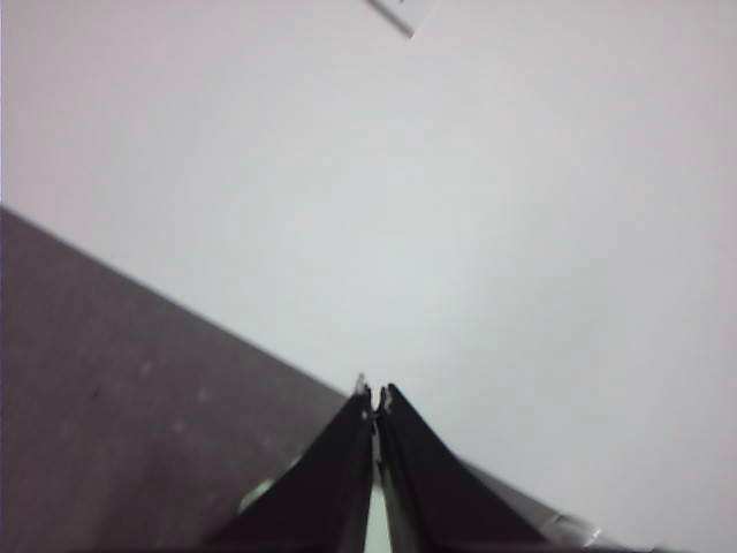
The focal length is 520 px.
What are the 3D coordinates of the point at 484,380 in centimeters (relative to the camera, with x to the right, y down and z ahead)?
(17.5, 17.0, 85.7)

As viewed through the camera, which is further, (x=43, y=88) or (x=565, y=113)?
(x=565, y=113)

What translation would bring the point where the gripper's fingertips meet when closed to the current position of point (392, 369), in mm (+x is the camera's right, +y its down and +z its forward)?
(23, 114, 693)

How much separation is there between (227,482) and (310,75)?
19.22 inches

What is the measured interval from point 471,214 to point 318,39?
1.035 ft

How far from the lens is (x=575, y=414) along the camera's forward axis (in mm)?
915

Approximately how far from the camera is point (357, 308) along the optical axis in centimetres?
77.4

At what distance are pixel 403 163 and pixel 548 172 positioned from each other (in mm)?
219

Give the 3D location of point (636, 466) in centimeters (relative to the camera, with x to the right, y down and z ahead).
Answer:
(48.1, 35.1, 97.8)

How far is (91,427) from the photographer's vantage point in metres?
0.41

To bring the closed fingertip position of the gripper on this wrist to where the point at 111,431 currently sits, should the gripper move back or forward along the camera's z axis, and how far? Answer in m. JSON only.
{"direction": "forward", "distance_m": 0.302}

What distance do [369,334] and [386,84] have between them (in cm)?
35.6

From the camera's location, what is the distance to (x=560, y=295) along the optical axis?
837 millimetres

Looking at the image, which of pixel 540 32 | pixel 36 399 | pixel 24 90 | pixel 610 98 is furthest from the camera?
pixel 610 98

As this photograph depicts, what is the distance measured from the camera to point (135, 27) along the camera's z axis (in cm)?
61.7

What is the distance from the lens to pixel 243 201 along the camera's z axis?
69.8cm

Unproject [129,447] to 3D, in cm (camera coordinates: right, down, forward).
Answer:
(-19.9, 13.7, 42.3)

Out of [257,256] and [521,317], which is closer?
[257,256]

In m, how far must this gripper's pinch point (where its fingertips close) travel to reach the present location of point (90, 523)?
0.31

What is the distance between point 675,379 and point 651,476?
0.661ft

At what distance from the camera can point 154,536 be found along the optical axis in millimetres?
364

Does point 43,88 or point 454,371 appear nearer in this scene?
point 43,88

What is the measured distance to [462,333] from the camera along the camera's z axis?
822 mm

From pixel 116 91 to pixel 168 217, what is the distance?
0.16 m

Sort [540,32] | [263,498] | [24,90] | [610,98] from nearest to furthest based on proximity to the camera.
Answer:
[263,498], [24,90], [540,32], [610,98]

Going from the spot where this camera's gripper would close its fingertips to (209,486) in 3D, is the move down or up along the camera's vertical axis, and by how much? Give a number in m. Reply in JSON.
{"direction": "down", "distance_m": 0.147}

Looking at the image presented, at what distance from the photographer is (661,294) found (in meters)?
0.87
